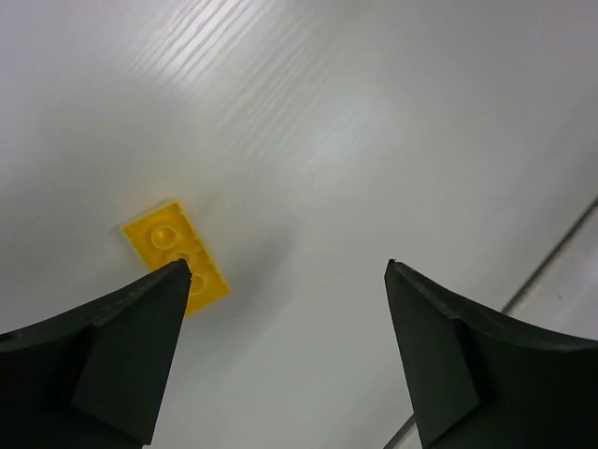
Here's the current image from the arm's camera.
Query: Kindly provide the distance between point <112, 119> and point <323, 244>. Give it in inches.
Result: approximately 5.7 inches
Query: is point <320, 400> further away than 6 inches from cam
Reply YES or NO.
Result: YES
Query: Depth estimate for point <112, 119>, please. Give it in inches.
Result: approximately 7.1 inches
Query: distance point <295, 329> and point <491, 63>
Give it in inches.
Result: approximately 9.1 inches
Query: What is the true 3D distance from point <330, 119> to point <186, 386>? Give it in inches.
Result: approximately 7.8 inches
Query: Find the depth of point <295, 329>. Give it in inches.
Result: approximately 10.3 inches
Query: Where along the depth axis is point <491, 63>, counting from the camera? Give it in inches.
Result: approximately 10.0 inches
